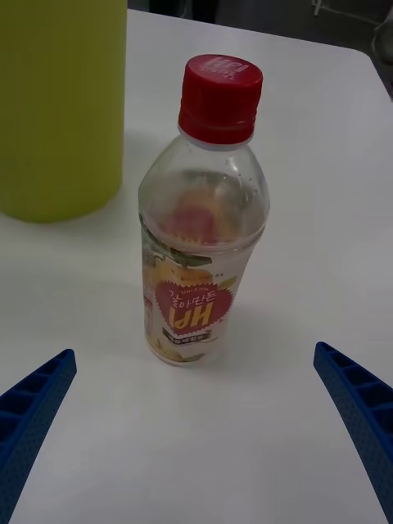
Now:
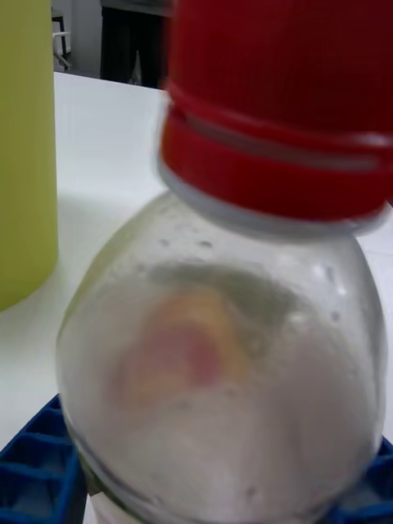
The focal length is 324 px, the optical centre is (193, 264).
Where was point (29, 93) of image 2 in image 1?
[113, 59]
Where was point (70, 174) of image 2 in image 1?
[129, 113]
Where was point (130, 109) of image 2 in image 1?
[180, 47]
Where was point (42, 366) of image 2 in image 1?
[117, 249]
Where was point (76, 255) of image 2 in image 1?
[136, 179]
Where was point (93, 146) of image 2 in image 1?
[147, 86]
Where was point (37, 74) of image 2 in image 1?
[118, 44]
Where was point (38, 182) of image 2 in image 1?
[115, 122]
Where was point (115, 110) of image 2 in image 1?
[165, 49]
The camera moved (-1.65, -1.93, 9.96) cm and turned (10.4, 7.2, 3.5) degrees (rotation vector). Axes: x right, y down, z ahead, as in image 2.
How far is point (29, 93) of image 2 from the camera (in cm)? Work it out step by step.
Match in image 1: (113, 59)
Lens distortion: too large to triangulate
Estimated depth: about 18.0 cm
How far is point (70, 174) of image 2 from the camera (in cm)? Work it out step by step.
Match in image 1: (129, 113)
Lens distortion: small
Corrected for the turn = (129, 113) rotated by (-10.4, -7.2, -3.5) degrees = (84, 181)
Parallax in x = 84 - 70 = 14 px
Pixels from centre = 84 - 193 = -109 px
Depth = (focal length * move right - pixels from centre * move ahead) / parallax = (324 * (-1.65) - (-109) * 9.96) / 14 = (-534.6 - (-1085.64)) / 14 = 551.04 / 14 = 39.4 cm
